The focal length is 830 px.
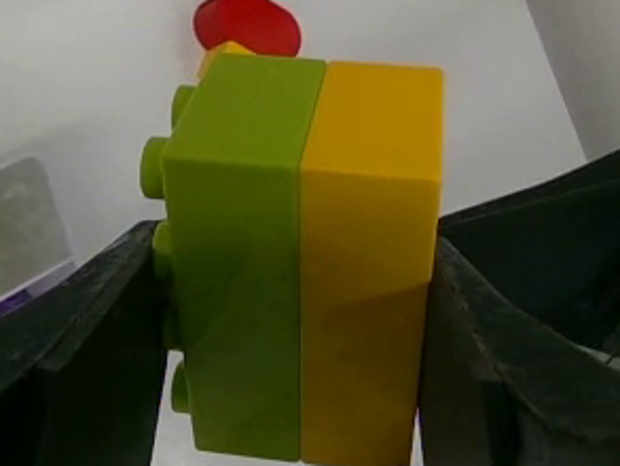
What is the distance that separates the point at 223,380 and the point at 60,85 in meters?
0.367

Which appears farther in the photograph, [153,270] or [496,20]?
[496,20]

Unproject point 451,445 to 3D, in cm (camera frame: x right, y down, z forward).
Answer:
(1.8, 2.6, 10.5)

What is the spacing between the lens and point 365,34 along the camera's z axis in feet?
1.959

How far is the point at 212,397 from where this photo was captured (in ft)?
0.472

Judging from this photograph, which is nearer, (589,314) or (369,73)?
(369,73)

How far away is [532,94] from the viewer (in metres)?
0.701

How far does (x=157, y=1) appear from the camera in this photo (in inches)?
19.83

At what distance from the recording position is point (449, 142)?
25.19 inches

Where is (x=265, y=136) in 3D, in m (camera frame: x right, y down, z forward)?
(-0.006, -0.014, 0.117)

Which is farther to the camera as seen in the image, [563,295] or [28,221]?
[28,221]

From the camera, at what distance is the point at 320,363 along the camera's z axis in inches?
5.31

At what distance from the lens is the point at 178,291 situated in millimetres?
130

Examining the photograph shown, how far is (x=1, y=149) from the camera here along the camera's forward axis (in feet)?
1.470

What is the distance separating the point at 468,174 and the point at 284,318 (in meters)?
0.540

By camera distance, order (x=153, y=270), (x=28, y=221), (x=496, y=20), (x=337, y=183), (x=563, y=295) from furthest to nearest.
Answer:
(x=496, y=20) → (x=28, y=221) → (x=563, y=295) → (x=153, y=270) → (x=337, y=183)

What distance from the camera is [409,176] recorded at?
0.111 m

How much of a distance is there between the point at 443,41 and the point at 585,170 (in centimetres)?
47.4

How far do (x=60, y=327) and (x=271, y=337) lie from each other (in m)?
0.043

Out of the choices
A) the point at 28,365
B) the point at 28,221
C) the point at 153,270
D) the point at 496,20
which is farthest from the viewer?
the point at 496,20

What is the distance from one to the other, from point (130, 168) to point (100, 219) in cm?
3.5

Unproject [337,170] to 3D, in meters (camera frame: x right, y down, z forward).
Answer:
(0.004, -0.009, 0.112)

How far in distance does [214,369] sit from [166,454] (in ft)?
1.238
